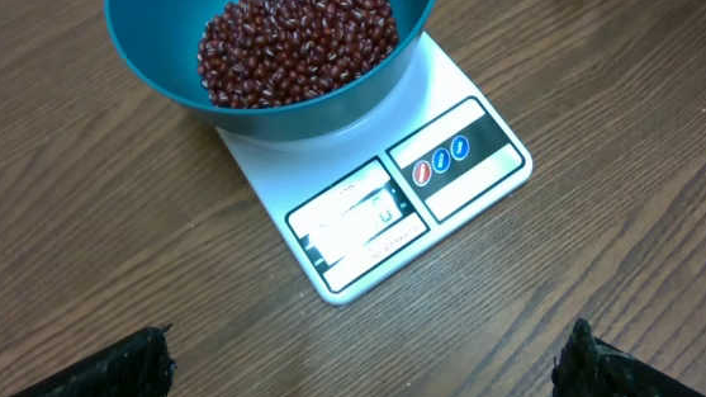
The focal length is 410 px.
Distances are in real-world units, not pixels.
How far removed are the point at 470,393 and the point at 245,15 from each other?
262mm

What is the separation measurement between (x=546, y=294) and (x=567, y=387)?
152 millimetres

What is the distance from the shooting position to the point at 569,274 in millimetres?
236

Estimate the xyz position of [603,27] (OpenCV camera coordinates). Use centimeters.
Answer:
(18.3, -12.5, 29.1)

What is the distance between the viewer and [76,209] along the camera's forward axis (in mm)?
288

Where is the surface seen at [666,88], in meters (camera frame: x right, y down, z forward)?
(0.213, -0.075, 0.269)

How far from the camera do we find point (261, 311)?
249 mm

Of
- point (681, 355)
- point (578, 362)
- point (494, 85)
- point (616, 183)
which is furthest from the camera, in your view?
point (494, 85)

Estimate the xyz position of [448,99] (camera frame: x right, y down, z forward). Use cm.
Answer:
(6.1, -6.3, 26.1)

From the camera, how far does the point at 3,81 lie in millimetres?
335

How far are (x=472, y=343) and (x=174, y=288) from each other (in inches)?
7.24

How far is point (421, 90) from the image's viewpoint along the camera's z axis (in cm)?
26.4

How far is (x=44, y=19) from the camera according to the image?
13.94 inches

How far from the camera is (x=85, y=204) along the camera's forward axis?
28.9 centimetres

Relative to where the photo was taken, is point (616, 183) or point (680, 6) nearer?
point (616, 183)

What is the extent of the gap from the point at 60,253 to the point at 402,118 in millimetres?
242

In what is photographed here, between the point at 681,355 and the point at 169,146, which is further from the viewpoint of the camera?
the point at 169,146

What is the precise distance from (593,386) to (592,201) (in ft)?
0.65

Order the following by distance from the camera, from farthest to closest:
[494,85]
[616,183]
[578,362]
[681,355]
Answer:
1. [494,85]
2. [616,183]
3. [681,355]
4. [578,362]

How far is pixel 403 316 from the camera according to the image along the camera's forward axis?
239mm

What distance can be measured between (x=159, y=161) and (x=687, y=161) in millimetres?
351

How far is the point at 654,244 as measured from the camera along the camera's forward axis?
0.774 feet

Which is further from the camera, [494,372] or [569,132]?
[569,132]
